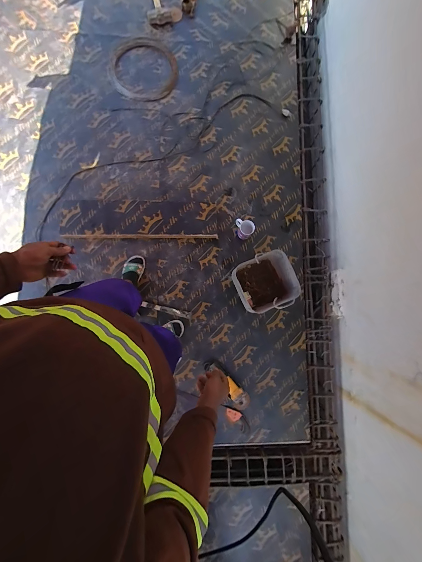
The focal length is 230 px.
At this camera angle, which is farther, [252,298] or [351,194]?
[351,194]

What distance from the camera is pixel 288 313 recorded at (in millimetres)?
1360

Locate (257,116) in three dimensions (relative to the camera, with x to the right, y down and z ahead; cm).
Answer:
(30.3, -107.0, 151.0)

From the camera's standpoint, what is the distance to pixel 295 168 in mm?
1471

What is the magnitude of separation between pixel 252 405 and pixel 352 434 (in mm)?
719

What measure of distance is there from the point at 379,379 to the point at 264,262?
31.37 inches

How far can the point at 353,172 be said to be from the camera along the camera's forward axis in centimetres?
146.4

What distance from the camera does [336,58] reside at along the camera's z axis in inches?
62.74

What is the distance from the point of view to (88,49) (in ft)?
4.827

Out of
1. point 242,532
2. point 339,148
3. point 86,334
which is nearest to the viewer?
point 86,334

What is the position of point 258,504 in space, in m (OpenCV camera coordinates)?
(0.255, 1.195, 1.244)

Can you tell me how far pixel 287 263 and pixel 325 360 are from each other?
70.2 cm

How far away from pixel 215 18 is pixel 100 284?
2.014m

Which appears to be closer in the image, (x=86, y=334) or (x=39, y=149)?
(x=86, y=334)

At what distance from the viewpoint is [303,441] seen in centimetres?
130.0

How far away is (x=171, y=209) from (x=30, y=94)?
1.158m

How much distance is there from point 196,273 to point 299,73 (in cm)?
153.3

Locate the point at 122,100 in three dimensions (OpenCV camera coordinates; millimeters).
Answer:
(-551, -1125, 1451)

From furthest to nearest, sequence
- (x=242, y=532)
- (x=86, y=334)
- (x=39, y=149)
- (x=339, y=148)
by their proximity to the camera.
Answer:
(x=339, y=148) > (x=39, y=149) > (x=242, y=532) > (x=86, y=334)

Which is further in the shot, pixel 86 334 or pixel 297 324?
pixel 297 324

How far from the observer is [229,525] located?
1.210 metres

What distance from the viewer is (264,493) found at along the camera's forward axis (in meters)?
1.260

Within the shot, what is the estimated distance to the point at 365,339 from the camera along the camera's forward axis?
1217 millimetres
